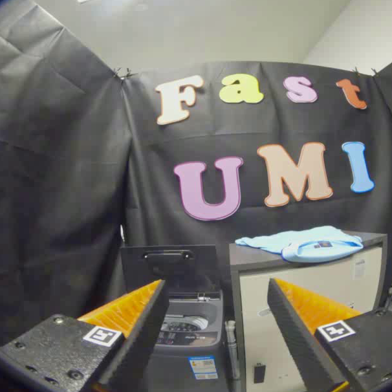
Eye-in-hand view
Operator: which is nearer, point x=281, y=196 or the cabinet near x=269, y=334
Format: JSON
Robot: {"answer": "cabinet near x=269, y=334"}
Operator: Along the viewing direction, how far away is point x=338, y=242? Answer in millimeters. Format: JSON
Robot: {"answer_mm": 338}
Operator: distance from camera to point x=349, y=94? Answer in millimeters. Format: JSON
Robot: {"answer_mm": 798}
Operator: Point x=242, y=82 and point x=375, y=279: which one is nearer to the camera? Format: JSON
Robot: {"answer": "point x=375, y=279"}
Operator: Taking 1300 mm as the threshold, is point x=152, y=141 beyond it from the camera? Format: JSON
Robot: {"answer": false}
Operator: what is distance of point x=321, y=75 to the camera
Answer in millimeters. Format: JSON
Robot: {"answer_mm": 840}
